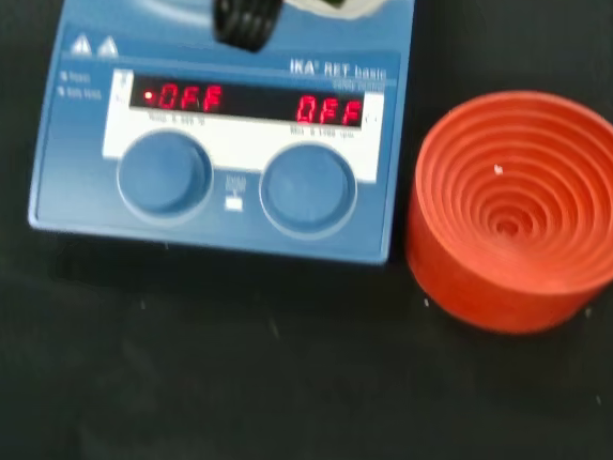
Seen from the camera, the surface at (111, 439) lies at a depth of 271 millimeters.
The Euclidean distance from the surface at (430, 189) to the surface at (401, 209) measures 47 millimeters.
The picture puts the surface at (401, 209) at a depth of 309 millimeters.
